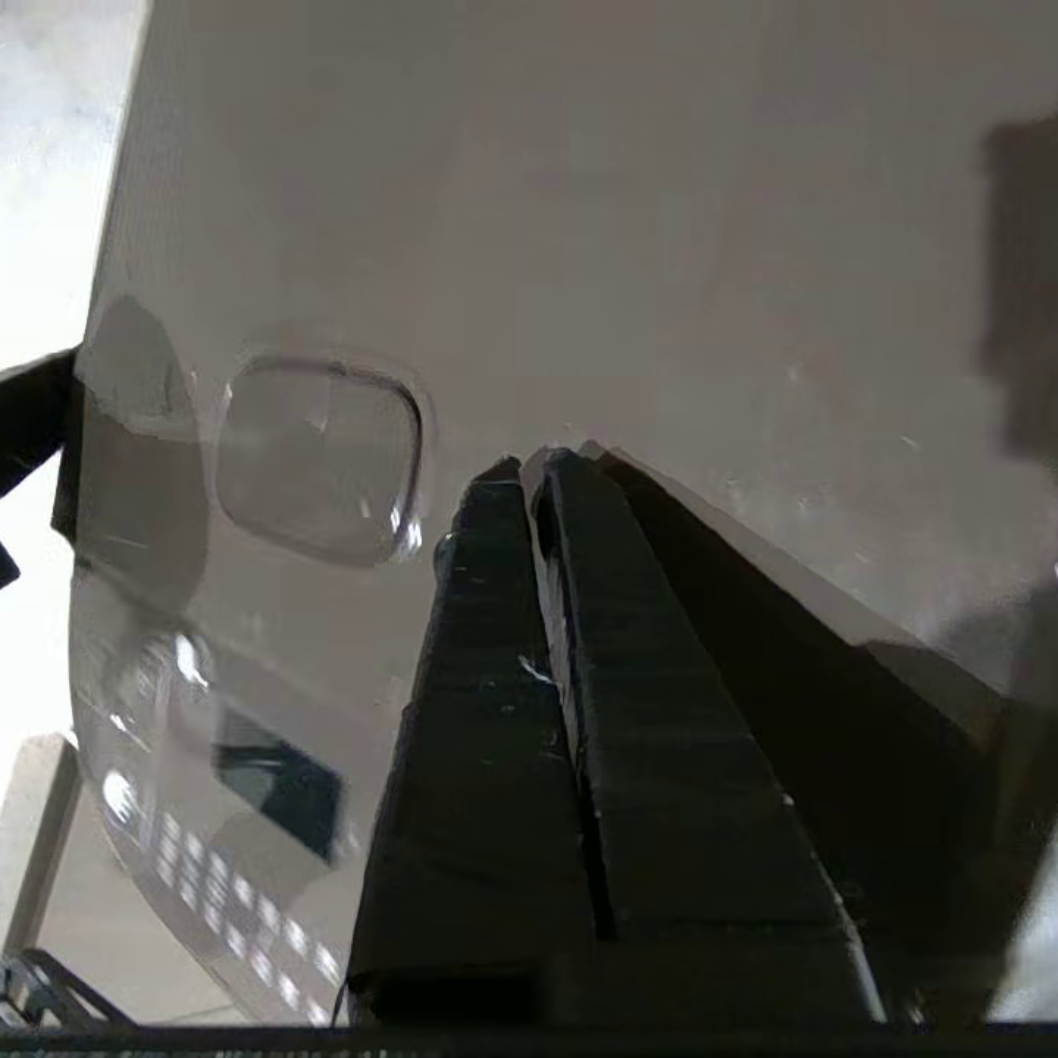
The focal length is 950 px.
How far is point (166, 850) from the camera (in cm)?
23.4
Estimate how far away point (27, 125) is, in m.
0.63
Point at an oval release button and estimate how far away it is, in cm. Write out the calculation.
Pixel: (321, 459)
Endpoints: (310, 557), (329, 358)
Size in pixels = sqrt((329 - 310)^2 + (557 - 358)^2) = 200 px
Real size ≈ 4.2 cm
Distance from the camera = focal length * real size / size in pixels = 950 * 4.2 / 200 = 19.9 cm
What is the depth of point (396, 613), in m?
0.18
